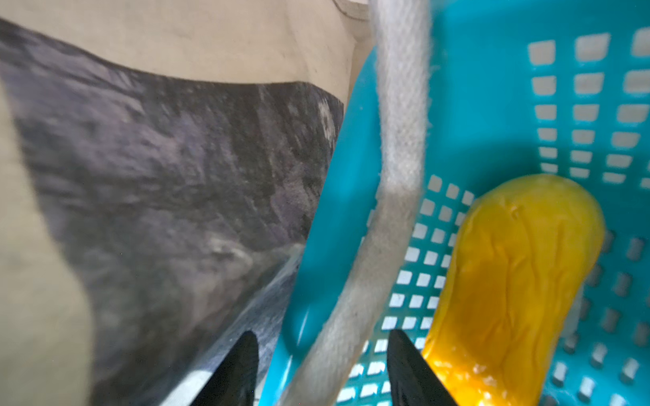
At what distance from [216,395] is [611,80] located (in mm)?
129

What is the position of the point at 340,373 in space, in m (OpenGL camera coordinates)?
(0.005, -0.053, -0.091)

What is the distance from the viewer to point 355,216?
0.10 metres

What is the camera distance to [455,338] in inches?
4.59

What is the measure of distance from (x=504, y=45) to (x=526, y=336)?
95 mm

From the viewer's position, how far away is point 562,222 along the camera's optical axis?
10.1 cm

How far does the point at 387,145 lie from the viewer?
0.305 feet

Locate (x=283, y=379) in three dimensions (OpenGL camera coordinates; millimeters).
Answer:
(-15, -61, -102)

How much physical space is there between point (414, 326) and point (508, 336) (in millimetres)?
44

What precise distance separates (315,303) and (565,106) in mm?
106

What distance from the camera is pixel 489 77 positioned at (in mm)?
89

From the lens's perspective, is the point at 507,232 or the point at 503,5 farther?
the point at 507,232

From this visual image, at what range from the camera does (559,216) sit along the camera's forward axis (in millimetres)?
101

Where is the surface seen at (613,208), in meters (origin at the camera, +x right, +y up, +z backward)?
(0.125, -0.002, -0.117)

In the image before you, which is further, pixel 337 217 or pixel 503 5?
pixel 337 217

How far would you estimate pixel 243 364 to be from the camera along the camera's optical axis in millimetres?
79

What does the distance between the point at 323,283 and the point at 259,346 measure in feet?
0.13

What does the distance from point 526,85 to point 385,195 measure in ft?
0.18

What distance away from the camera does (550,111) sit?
0.09 meters

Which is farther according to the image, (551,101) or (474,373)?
(474,373)

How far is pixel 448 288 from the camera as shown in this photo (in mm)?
123
